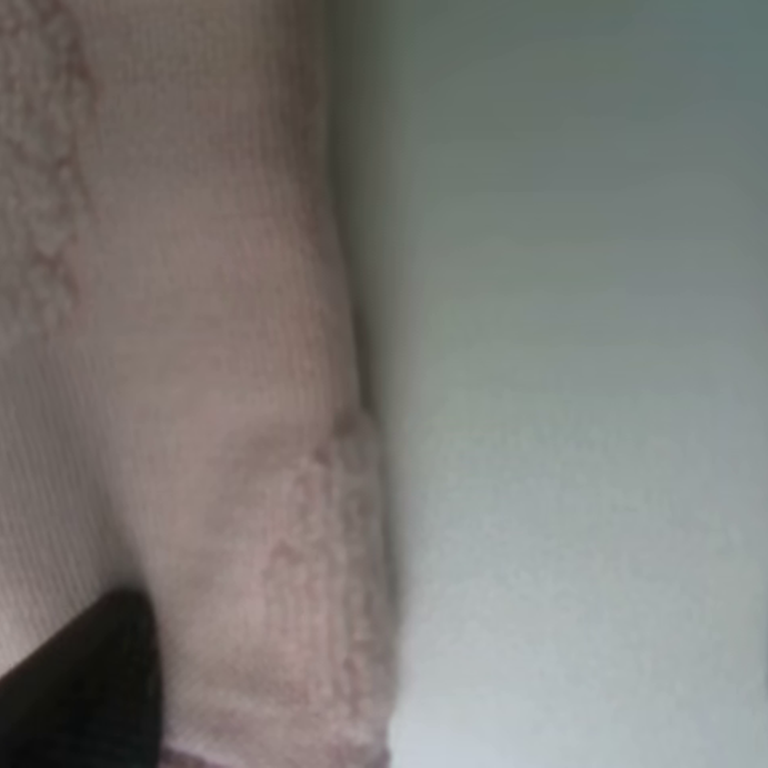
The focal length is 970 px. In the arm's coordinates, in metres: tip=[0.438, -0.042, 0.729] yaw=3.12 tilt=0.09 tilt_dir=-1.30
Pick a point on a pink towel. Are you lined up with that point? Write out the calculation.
Pink towel: at (135, 400)
Spot straight below the gripper: (456, 626)
Error right in the picture ≈ -0.037 m
Error up in the picture ≈ 0.032 m
Picture right, in the arm's axes = (cos(yaw), sin(yaw)) = (cos(3.12), sin(3.12)) = (-1.000, 0.022)
Picture up, in the arm's axes = (-sin(yaw), cos(yaw)) = (-0.022, -1.000)
Move = error right × picture right + error up × picture up = -0.037 × (-1.000, 0.022) + 0.032 × (-0.022, -1.000) = (0.036, -0.033) m
Target = tip + move = (0.438, -0.042) + (0.036, -0.033) = (0.474, -0.075) m
Distance to move = √(0.036² + (-0.033)²) = 0.049 m
Lined up (within 0.02 m)? 0.049 ≥ 0.02, so no
